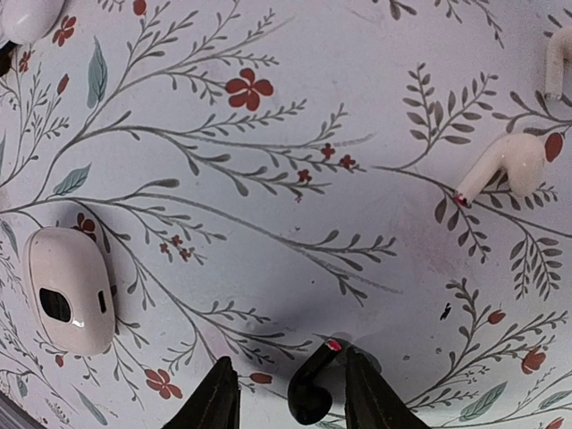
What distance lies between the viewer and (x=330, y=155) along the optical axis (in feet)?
0.284

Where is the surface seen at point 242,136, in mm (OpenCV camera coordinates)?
(-14, -23, 90)

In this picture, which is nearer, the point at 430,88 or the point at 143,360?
the point at 430,88

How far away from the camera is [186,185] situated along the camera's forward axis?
0.096 m

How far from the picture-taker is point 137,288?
0.106m

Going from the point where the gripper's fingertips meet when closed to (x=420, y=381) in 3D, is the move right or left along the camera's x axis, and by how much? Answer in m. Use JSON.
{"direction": "right", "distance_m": 0.046}

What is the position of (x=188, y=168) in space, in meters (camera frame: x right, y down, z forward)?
(-0.032, -0.014, 0.095)

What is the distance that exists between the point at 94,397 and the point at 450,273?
18.4 centimetres

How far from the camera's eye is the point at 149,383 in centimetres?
11.3

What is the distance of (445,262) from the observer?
0.276ft

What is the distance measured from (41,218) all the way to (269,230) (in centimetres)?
11.4

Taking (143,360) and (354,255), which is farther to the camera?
(143,360)

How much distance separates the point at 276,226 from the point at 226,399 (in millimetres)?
56

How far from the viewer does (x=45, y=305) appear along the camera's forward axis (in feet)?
0.290

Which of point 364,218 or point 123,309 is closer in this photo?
point 364,218

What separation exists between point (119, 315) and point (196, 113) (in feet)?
0.288

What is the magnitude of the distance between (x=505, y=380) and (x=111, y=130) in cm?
17.9

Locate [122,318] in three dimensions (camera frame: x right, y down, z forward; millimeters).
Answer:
(-69, 44, 110)

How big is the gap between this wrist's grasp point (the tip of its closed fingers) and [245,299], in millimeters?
28

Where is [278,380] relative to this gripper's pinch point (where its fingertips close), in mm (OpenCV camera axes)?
(-5, 9, 6)

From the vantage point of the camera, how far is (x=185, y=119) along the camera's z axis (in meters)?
0.093

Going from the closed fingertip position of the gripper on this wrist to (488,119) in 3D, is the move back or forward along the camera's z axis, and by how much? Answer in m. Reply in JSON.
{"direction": "back", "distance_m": 0.017}

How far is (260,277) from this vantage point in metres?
0.095

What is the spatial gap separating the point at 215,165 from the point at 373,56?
2.31 inches

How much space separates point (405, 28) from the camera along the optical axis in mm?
77
